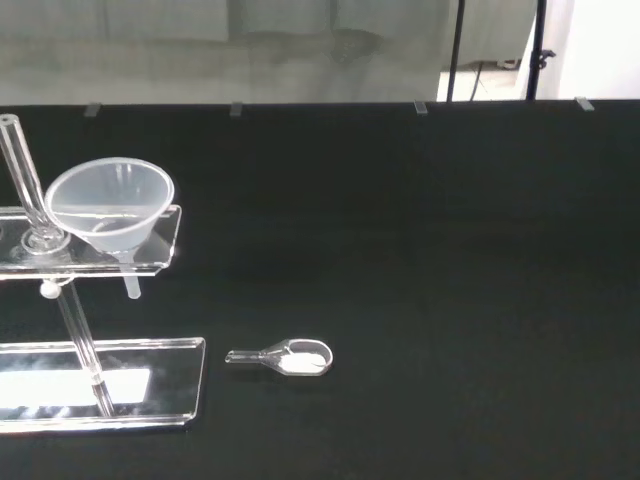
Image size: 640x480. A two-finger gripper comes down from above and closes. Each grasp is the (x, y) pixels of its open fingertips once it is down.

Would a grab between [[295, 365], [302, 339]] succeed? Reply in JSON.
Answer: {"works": true}

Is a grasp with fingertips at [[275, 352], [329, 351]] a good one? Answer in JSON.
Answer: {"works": false, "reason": "finger_hits_object"}

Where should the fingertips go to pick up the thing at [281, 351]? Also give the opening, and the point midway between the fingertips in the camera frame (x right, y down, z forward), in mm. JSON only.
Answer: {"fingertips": [[295, 374], [304, 330]], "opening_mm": 58, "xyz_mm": [-23, 113, 620]}

